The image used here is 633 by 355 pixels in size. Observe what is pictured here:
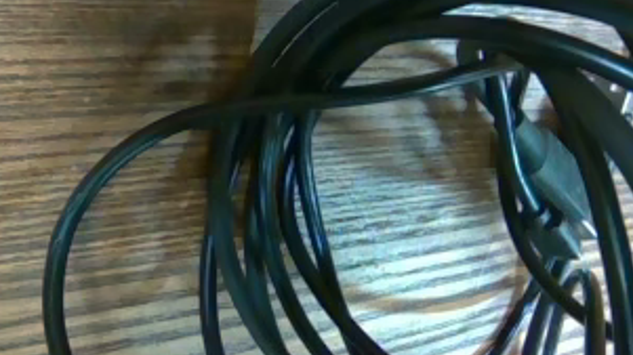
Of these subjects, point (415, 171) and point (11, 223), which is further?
point (415, 171)

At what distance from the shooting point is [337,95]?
126mm

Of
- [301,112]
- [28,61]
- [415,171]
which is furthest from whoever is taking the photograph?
[415,171]

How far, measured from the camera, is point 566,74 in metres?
0.107

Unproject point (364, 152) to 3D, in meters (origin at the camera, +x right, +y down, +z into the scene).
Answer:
(0.010, -0.006, 0.155)

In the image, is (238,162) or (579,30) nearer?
(238,162)

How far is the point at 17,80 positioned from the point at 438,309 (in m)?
0.130

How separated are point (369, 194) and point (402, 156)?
1.2 cm

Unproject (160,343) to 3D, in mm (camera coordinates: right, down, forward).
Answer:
(-33, 35, 139)

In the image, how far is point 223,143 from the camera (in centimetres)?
12.5

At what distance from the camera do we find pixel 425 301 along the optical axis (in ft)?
0.615

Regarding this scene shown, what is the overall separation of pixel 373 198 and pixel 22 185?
0.266 ft

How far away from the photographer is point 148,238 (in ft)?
0.421

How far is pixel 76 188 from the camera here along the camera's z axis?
0.113 meters

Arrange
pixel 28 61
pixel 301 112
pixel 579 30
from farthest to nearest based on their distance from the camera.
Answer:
pixel 579 30 → pixel 301 112 → pixel 28 61

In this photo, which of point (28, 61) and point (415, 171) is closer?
point (28, 61)

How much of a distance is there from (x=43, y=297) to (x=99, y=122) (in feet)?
0.108

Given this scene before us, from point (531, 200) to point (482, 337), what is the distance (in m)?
0.051

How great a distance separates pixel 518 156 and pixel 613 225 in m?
0.066

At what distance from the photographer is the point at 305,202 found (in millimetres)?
143

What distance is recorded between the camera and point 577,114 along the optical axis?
0.357ft

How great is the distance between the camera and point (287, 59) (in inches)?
4.78

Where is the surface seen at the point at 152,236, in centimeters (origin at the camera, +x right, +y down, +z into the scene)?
(-3.2, 1.1, 12.9)
